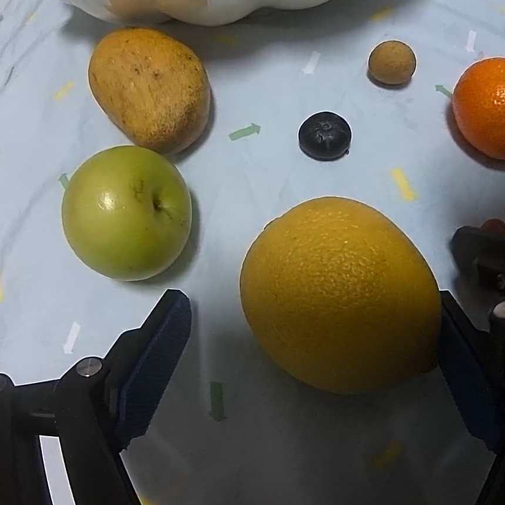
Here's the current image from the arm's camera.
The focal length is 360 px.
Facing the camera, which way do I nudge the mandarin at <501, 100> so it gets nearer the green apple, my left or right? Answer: Right
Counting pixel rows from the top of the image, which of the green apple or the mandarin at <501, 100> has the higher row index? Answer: The green apple
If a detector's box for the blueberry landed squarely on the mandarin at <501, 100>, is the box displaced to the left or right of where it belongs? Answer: Right
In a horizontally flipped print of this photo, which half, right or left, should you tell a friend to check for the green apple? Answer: Right
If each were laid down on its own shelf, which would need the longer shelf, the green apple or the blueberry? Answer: The green apple
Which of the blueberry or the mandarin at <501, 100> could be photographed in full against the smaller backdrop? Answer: The blueberry
